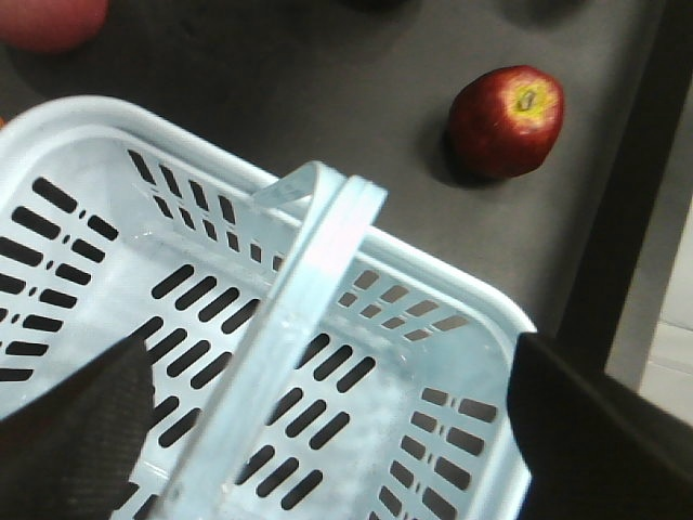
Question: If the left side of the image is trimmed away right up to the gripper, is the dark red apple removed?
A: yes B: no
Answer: B: no

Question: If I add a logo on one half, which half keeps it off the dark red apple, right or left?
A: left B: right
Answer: A: left

